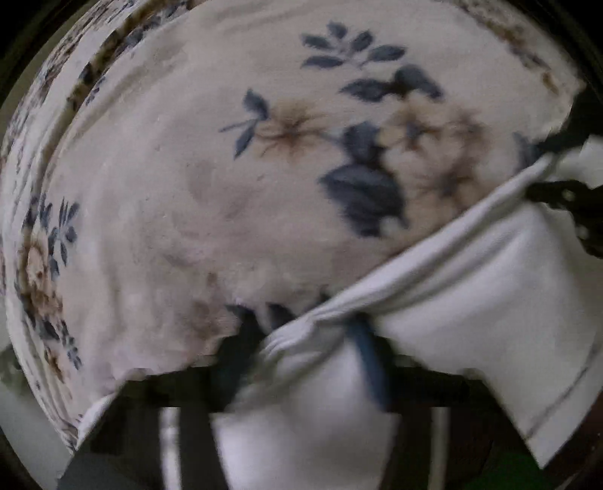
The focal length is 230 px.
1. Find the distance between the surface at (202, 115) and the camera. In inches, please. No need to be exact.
roughly 5 inches
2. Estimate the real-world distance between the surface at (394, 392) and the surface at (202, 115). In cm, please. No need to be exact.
roughly 17 centimeters
